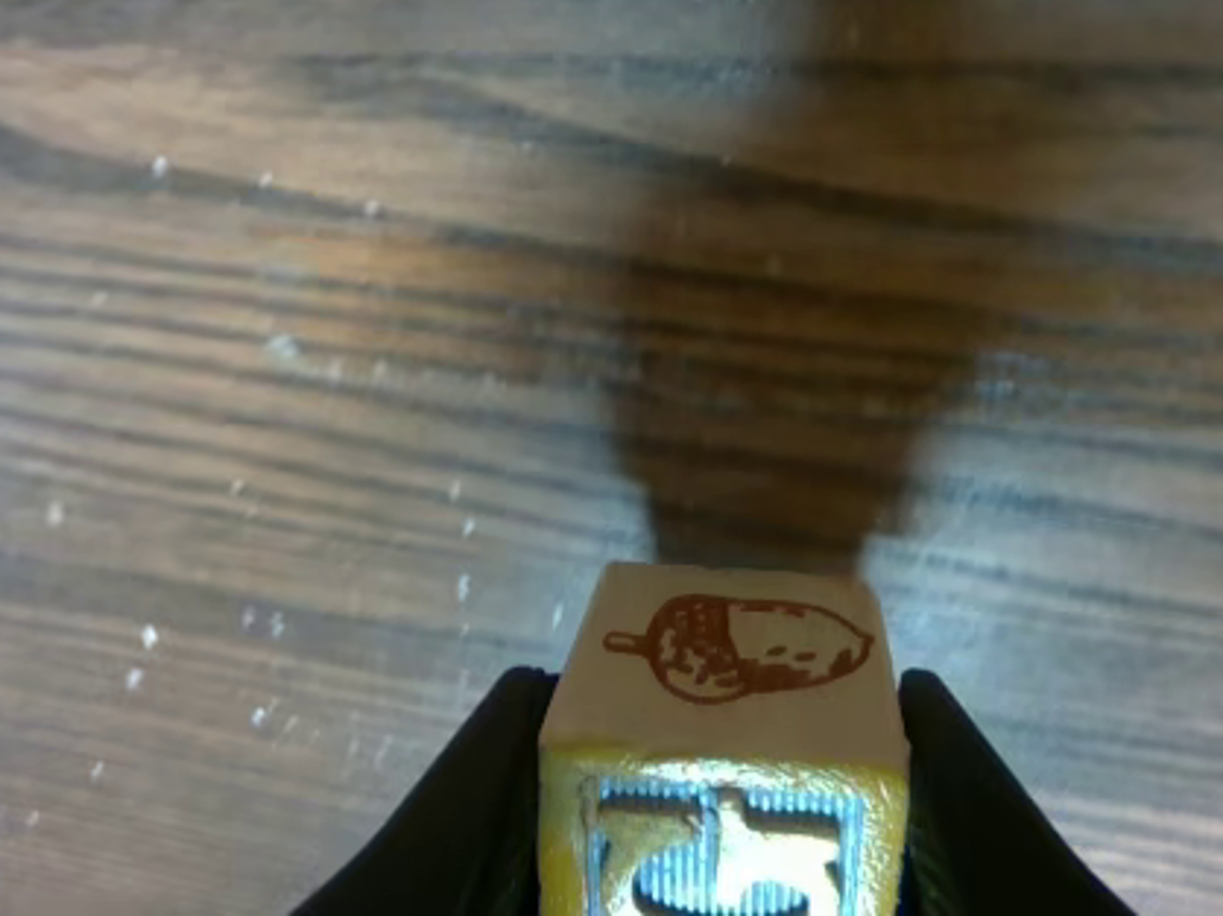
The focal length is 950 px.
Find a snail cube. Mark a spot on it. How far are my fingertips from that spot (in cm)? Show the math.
Where the fingertips would meet: pixel (686, 728), depth ≈ 9.5 cm
Snail cube: pixel (724, 741), depth ≈ 7.4 cm
Forward = object depth - fingertip depth = 7.4 - 9.5 = -2.1 cm
Right of the fingertips ≈ 0.3 cm
Down from the fingertips ≈ -0.6 cm
Distance = √(forward² + right² + down²) = √((-2.1)² + 0.3² + (-0.6)²) = 2.2 cm
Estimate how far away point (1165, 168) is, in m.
0.09
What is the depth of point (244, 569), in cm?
13.0
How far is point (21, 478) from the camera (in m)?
0.13
